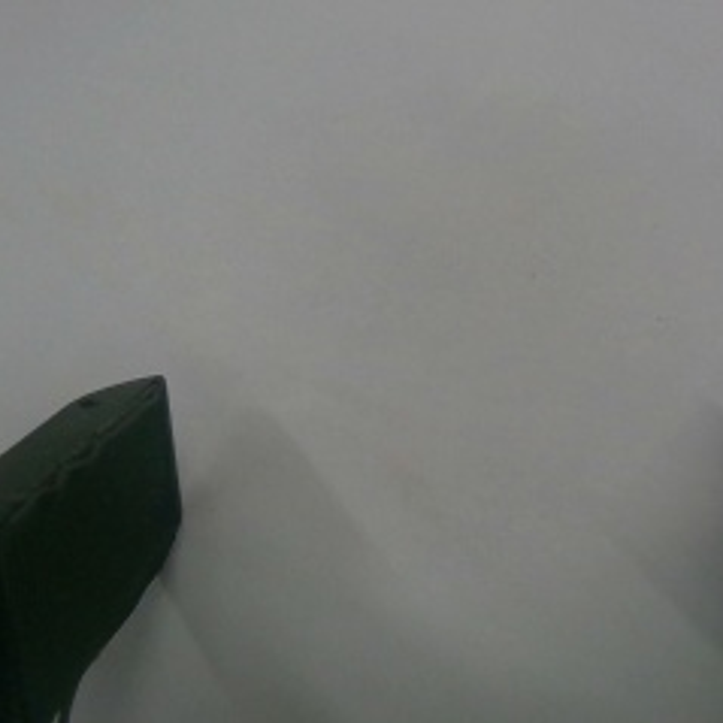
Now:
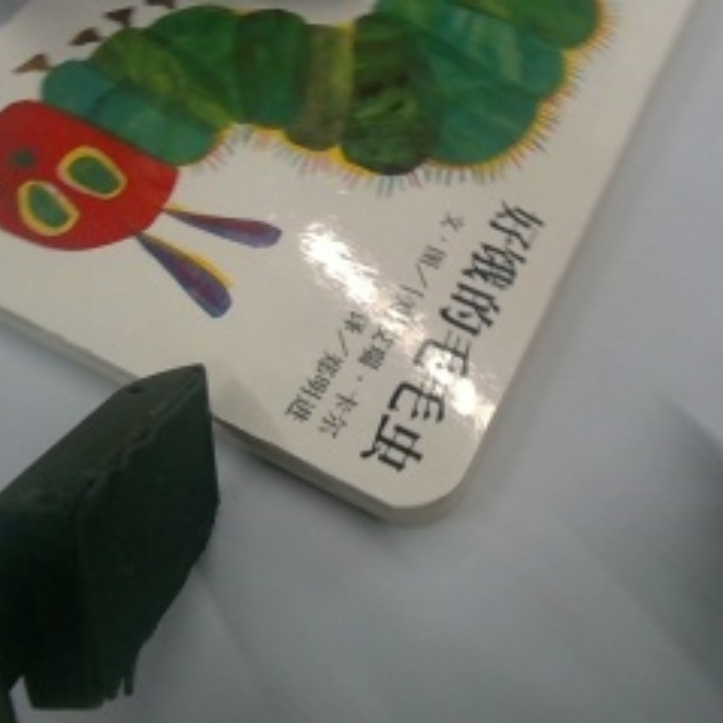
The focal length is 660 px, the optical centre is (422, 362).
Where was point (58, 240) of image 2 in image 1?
moved
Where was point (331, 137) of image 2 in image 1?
moved
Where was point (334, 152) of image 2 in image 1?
moved
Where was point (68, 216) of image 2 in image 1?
moved
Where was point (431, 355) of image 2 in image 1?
moved
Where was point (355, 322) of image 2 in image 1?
moved
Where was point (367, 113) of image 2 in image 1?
moved
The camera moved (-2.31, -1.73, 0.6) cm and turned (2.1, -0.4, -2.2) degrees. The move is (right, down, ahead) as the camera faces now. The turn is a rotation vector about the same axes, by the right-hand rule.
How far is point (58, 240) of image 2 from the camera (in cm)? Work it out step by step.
Same point in image 1: it moved, so can't triangulate
Depth by eye ≈ 11.4 cm
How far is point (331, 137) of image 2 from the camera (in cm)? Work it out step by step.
Same point in image 1: it moved, so can't triangulate
Depth by eye ≈ 12.3 cm
